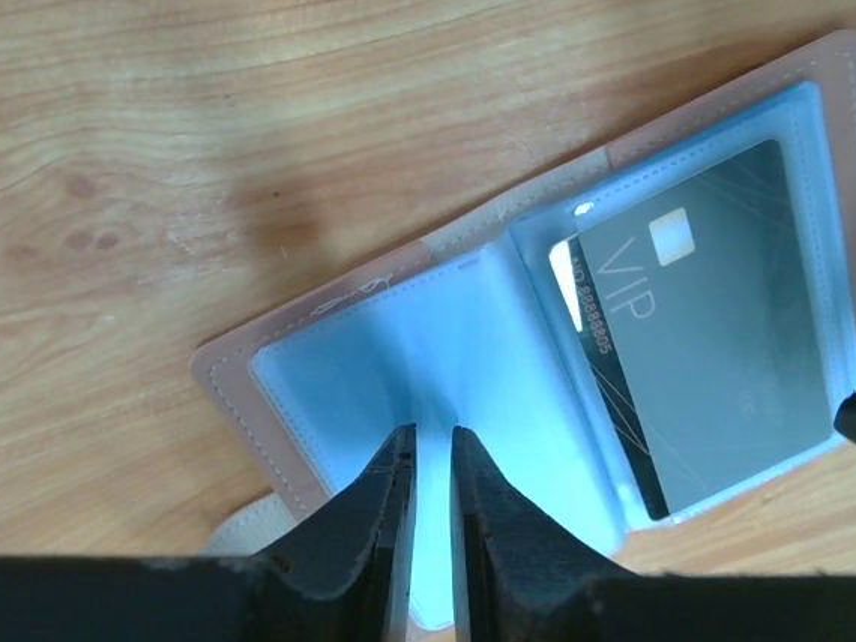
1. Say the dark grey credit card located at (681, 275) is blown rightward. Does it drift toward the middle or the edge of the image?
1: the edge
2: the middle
1
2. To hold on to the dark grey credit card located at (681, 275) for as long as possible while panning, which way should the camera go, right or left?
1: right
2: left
1
